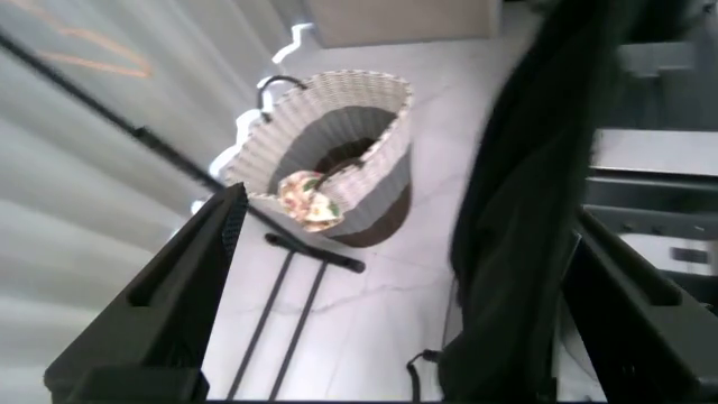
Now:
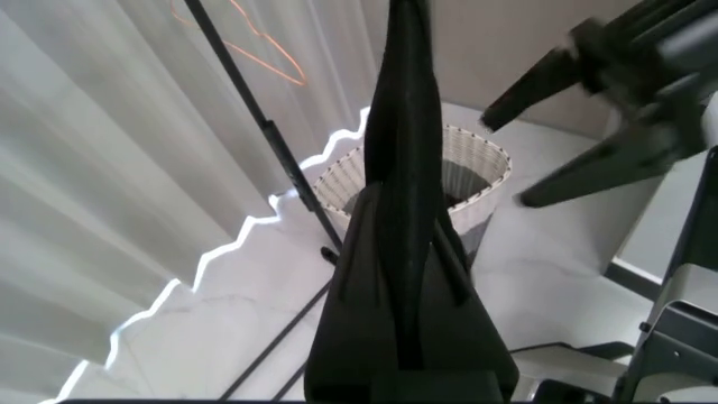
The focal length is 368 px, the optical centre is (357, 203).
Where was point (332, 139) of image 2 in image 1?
[241, 125]
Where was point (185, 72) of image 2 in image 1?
[32, 104]
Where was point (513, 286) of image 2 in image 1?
[454, 203]
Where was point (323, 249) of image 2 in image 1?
[267, 236]
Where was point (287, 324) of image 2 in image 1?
[259, 321]
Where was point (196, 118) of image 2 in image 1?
[72, 151]
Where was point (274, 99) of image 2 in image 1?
[154, 102]
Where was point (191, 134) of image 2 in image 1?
[73, 170]
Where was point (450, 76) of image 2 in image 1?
[331, 19]
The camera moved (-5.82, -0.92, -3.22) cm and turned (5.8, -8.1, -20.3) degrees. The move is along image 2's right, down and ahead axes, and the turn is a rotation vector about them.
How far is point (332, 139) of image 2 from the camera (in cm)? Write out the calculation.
In image 1: (241, 125)
Lens distortion: small
Without the rotation = (241, 125) rotated by (-5.8, 8.1, 20.3) degrees = (323, 140)
Shift in x = 323 - 332 = -9 px, too small to triangulate
Estimated depth ≈ 172.0 cm
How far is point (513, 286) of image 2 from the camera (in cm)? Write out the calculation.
In image 1: (454, 203)
Lens distortion: small
Without the rotation = (454, 203) rotated by (-5.8, 8.1, 20.3) degrees = (499, 286)
Shift in x = 499 - 513 = -14 px
Pixels from centre = 499 - 357 = 142 px
Depth = (focal length * move right - pixels from centre * move ahead) / shift = (368 * (-5.82) - 142 * (-3.22)) / (-14) = (-2141.76 - (-457.24)) / (-14) = -1684.52 / (-14) = 120.3 cm
